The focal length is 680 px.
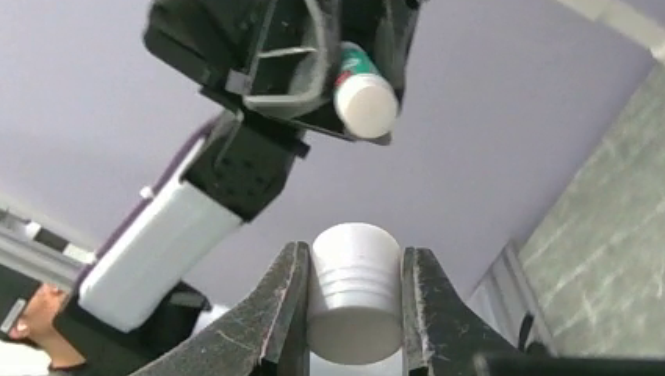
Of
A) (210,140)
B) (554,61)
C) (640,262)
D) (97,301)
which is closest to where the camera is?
(210,140)

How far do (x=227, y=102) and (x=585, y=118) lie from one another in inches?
20.83

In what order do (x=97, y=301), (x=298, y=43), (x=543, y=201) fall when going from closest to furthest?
(x=298, y=43) → (x=97, y=301) → (x=543, y=201)

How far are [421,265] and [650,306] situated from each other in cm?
51.6

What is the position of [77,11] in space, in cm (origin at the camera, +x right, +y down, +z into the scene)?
(-29.9, -20.9, 82.6)

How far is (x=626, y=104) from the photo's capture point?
31.07 inches

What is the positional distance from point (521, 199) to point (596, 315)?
0.783 feet

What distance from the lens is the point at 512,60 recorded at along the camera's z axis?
777 mm

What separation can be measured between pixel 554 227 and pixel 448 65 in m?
0.230

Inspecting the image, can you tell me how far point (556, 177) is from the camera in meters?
0.827

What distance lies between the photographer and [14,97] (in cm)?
87.4

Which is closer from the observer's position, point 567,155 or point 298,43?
point 298,43

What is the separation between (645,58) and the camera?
2.524 feet

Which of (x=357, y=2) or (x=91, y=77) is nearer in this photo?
(x=357, y=2)

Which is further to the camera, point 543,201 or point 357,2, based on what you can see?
point 543,201

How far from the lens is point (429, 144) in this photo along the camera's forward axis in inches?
32.33

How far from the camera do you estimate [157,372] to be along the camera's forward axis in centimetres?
8.1

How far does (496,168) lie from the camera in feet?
2.716

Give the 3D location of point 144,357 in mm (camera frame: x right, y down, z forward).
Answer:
(-153, 140, 578)

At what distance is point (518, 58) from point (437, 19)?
107 millimetres

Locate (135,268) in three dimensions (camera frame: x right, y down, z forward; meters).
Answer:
(-0.148, 0.061, 0.531)

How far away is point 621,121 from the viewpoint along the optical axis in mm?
754

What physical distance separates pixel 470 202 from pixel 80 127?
498 mm
